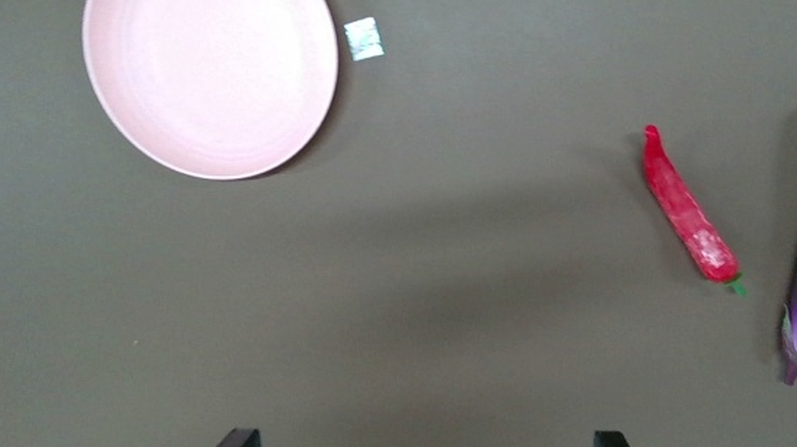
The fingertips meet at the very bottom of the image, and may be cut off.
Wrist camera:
Euclidean distance to the small white tag at (365, 38) from fingertips (centimeters): 37.3
